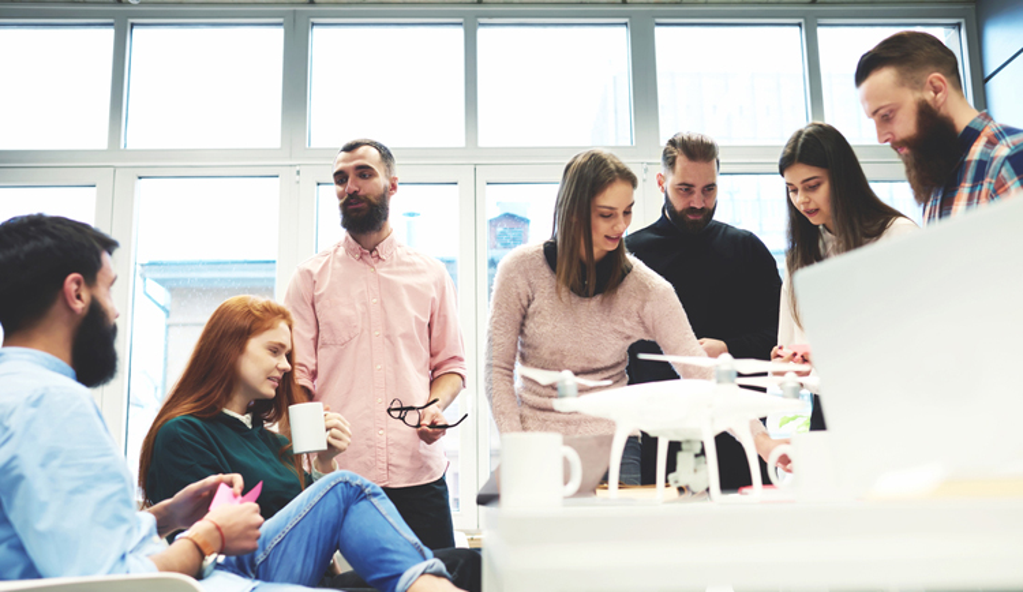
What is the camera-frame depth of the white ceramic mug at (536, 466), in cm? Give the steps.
Edges: (500, 470), (582, 470)
Actual size parallel to the image plane ≈ 9.2 cm
Apparent size = 582 - 500 = 82 px
Focal length ≈ 820 px
Distance = focal length · actual size / apparent size = 820 · 9.2 / 82 = 92.0 cm
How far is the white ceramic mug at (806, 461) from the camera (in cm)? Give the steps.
Edges: (807, 432), (806, 500)
Actual size parallel to the image plane ≈ 8.2 cm
Apparent size = √((807 - 806)² + (500 - 432)²) = 68 px
Distance = focal length · actual size / apparent size = 820 · 8.2 / 68 = 98.9 cm
